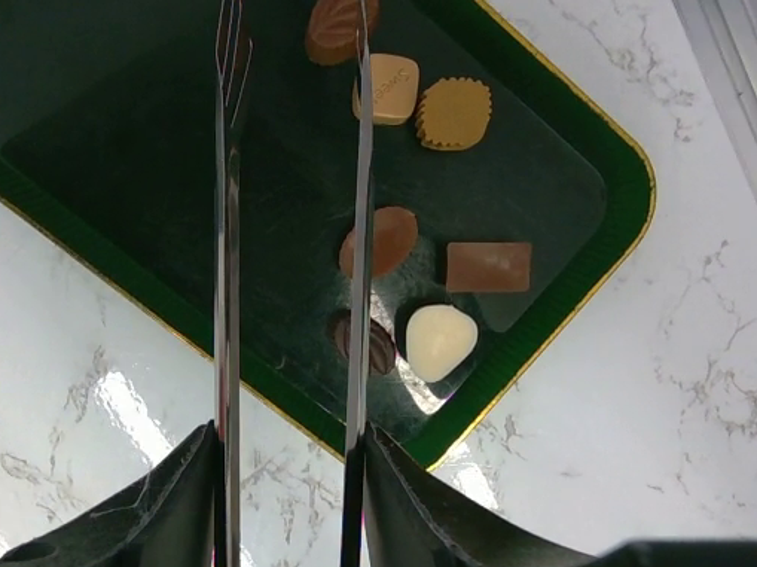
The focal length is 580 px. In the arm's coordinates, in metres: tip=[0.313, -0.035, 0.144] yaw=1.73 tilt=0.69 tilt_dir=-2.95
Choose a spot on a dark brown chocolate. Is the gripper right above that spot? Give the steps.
Dark brown chocolate: pixel (339, 326)
Going straight down, the gripper lands at: (297, 355)
Offset right in the picture: about 0.019 m
Offset up in the picture: about 0.014 m
Picture right, in the arm's axes = (cos(yaw), sin(yaw)) = (cos(1.73), sin(1.73)) = (-0.159, 0.987)
Picture up, in the arm's axes = (-sin(yaw), cos(yaw)) = (-0.987, -0.159)
Move = offset right * picture right + offset up * picture up = 0.019 * (-0.159, 0.987) + 0.014 * (-0.987, -0.159) = (-0.017, 0.017) m
Target = tip + move = (0.313, -0.035) + (-0.017, 0.017) = (0.296, -0.018) m
Distance to move = sqrt((-0.017)^2 + 0.017^2) = 0.024 m
Lined up (within 0.02 m)? 0.024 >= 0.02, so no
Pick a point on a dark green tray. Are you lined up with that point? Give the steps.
Dark green tray: pixel (72, 104)
Going straight down, the gripper lands at: (297, 355)
Offset right in the picture: about -0.098 m
Offset up in the picture: about 0.112 m
Picture right, in the arm's axes = (cos(yaw), sin(yaw)) = (cos(1.73), sin(1.73)) = (-0.159, 0.987)
Picture up, in the arm's axes = (-sin(yaw), cos(yaw)) = (-0.987, -0.159)
Move = offset right * picture right + offset up * picture up = -0.098 * (-0.159, 0.987) + 0.112 * (-0.987, -0.159) = (-0.095, -0.115) m
Target = tip + move = (0.313, -0.035) + (-0.095, -0.115) = (0.218, -0.150) m
Distance to move = sqrt((-0.095)^2 + (-0.115)^2) = 0.149 m
Lined up (within 0.02 m)? 0.149 >= 0.02, so no
